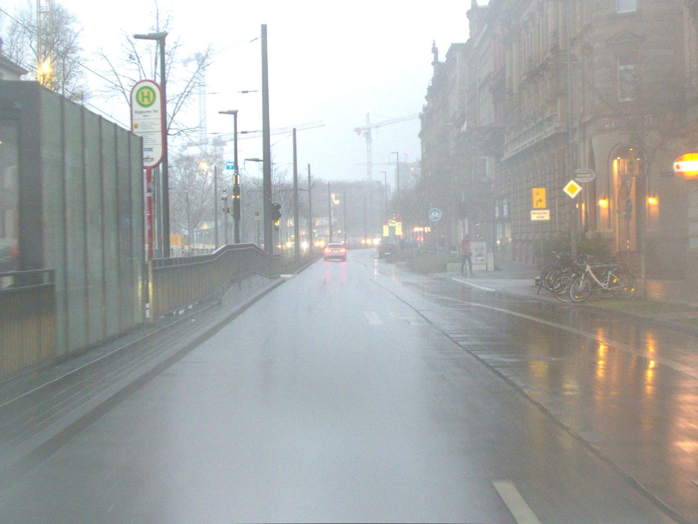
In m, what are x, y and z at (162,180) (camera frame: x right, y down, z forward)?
(-2.94, -1.28, 23.61)

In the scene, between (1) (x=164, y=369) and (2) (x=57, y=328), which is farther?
(1) (x=164, y=369)

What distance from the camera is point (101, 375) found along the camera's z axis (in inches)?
588

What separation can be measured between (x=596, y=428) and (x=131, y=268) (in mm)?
27600

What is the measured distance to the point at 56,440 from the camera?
416 inches

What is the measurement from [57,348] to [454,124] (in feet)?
105

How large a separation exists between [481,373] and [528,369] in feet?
6.66

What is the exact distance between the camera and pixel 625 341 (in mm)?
43843

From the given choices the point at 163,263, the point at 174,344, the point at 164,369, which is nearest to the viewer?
the point at 164,369

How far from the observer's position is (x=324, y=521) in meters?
8.20

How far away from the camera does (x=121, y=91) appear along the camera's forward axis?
2642 cm

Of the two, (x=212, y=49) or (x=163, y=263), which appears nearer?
(x=163, y=263)

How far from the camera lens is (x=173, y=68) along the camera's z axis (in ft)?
87.0

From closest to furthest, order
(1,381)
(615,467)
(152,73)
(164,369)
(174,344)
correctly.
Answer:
1. (1,381)
2. (164,369)
3. (174,344)
4. (152,73)
5. (615,467)

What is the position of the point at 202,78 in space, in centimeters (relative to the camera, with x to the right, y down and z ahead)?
(-261, -323, 2651)

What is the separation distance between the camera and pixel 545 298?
44.2 metres

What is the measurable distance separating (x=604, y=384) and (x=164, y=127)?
77.2ft

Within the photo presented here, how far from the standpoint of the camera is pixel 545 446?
4573cm

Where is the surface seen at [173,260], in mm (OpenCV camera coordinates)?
(-2637, -30, 22481)

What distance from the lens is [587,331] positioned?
44030 millimetres

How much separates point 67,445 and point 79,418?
155cm

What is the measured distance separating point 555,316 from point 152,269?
26162 millimetres
